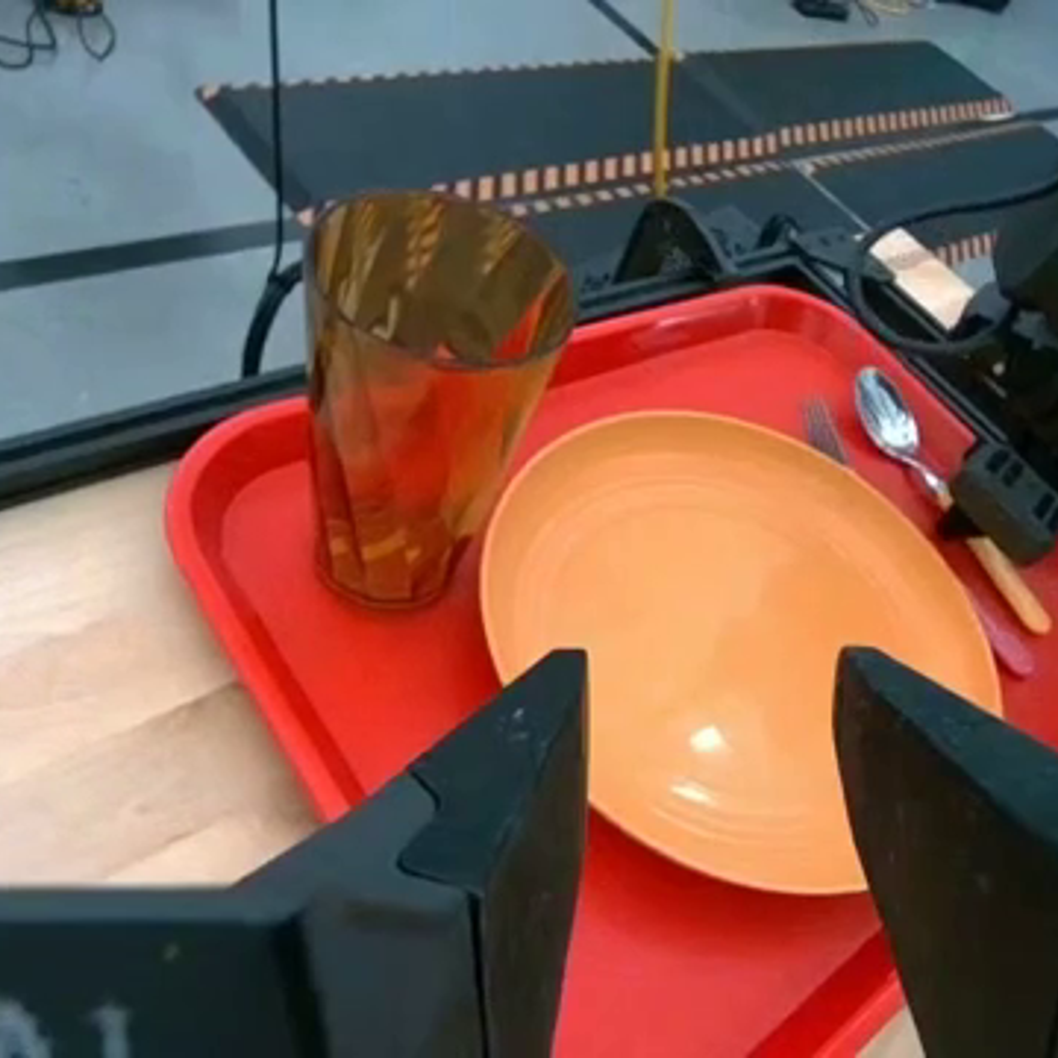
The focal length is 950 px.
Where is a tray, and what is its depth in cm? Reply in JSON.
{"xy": [721, 968], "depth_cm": 35.5}
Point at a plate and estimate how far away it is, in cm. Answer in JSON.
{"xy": [695, 553], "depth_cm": 47.4}
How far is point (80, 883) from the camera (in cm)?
30.8
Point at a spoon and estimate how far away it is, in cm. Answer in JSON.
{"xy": [886, 412], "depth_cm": 59.3}
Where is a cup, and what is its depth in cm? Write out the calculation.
Location: (439, 292)
Opposite edges: (442, 195), (442, 589)
Size in the image = 589 - 195 = 394 px
True size: about 15.7 cm
Depth = focal length * true size / size in the image = 950 * 15.7 / 394 = 37.9 cm
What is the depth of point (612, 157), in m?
2.281
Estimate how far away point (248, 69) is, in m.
2.076
